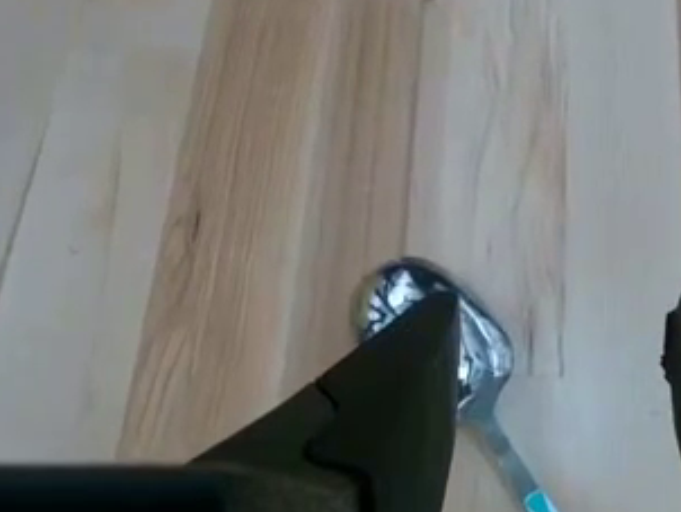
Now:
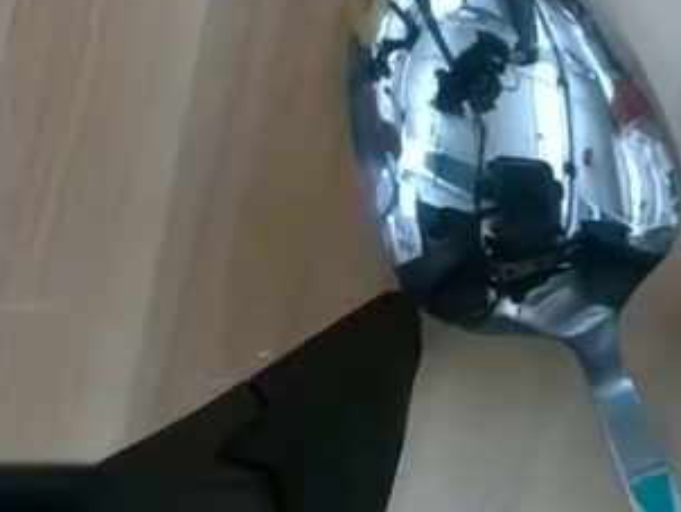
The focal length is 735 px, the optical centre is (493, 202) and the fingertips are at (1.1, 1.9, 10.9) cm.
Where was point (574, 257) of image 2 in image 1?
[470, 382]
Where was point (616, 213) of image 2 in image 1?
[485, 361]
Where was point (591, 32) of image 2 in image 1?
[461, 294]
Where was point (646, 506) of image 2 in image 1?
[536, 511]
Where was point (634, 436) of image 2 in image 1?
[521, 474]
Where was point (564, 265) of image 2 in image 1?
[467, 386]
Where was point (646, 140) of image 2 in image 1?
[492, 331]
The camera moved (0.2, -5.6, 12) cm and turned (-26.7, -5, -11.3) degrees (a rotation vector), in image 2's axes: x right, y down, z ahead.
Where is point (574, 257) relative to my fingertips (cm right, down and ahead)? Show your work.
In image 1: (470, 382)
Lens distortion: small
Without the rotation = (470, 382) rotated by (26.7, 5, 11.3) degrees = (534, 34)
Parallax in y = 34 − 257 = -223 px
Pixels from centre = 34 − 202 = -168 px
Depth = (focal length × move down − pixels from centre × move ahead) / parallax = (735 × (-5.6) − (-168) × 12) / (-223) = (-4116 − (-2016)) / (-223) = -2100 / (-223) = 9.4 cm
Right of the camera = (x − centre x) × depth / focal length = (574 − 493) × 9.4 / 735 = 1.0 cm
Down from the camera = (y − centre y) × depth / focal length = (257 − 202) × 9.4 / 735 = 0.7 cm
From the fingertips = (right, down, depth) − fingertips = (1.0, 0.7, 9.4) − (1.1, 1.9, 10.9) = (-0.1, -1.2, -1.5) cm
Between the fingers? maybe
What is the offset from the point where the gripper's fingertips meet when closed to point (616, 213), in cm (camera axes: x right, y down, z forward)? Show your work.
In image 1: (485, 361)
Lens distortion: small
Without the rotation = (485, 361) rotated by (26.7, 5, 11.3) degrees = (553, 16)
Parallax in y = 16 − 213 = -197 px
Pixels from centre = 16 − 202 = -186 px
Depth = (focal length × move down − pixels from centre × move ahead) / parallax = (735 × (-5.6) − (-186) × 12) / (-197) = (-4116 − (-2232)) / (-197) = -1884 / (-197) = 9.6 cm
Right of the camera = (x − centre x) × depth / focal length = (616 − 493) × 9.6 / 735 = 1.6 cm
Down from the camera = (y − centre y) × depth / focal length = (213 − 202) × 9.6 / 735 = 0.1 cm
From the fingertips = (right, down, depth) − fingertips = (1.6, 0.1, 9.6) − (1.1, 1.9, 10.9) = (0.5, -1.8, -1.3) cm
Between the fingers? no
